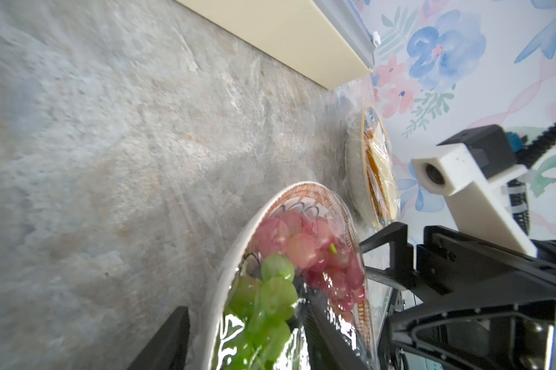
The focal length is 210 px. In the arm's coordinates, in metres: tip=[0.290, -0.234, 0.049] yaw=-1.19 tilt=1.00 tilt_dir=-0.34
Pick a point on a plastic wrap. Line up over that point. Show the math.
Plastic wrap: pixel (323, 271)
Going straight down, the gripper lands at: (233, 308)
Gap right in the image ≈ 0.069 m
Gap up in the image ≈ 0.010 m
Image right, in the arm's axes = (cos(yaw), sin(yaw)) = (cos(-1.19), sin(-1.19)) = (0.372, -0.928)
Image up, in the arm's axes = (-sin(yaw), cos(yaw)) = (0.928, 0.372)
Move = gap right × image right + gap up × image up = 0.069 × (0.372, -0.928) + 0.010 × (0.928, 0.372) = (0.035, -0.060) m
Goal = tip + move = (0.290, -0.234) + (0.035, -0.060) = (0.325, -0.294) m
Distance to move = √(0.035² + (-0.060)²) = 0.069 m
Lined up before the move (within 0.02 m)? 0.069 ≥ 0.02, so no
